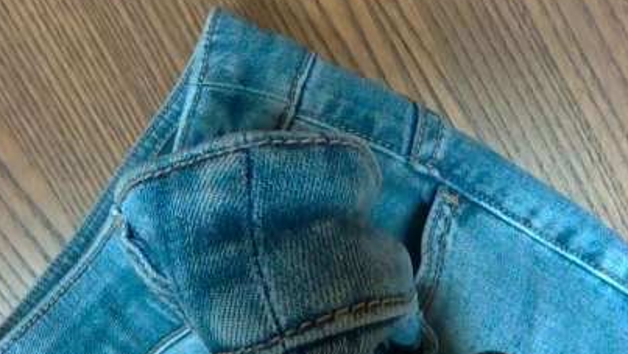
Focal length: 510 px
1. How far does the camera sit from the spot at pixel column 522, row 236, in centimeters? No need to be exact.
Approx. 20cm
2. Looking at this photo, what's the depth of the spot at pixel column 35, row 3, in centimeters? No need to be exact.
Approx. 20cm
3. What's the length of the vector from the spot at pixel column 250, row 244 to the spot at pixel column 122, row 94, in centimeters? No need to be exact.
Approx. 14cm
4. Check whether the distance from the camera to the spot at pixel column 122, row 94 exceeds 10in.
No
